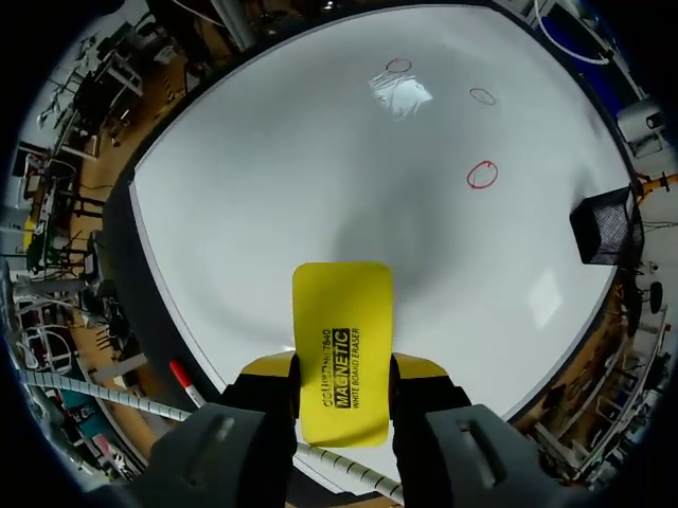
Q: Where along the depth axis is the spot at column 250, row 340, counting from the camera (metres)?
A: Close to 0.192 m.
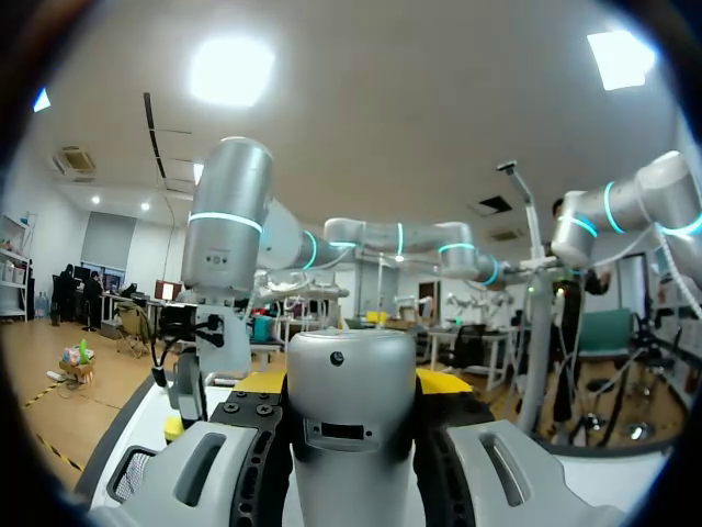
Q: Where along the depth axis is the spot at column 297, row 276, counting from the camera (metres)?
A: Close to 1.592 m.
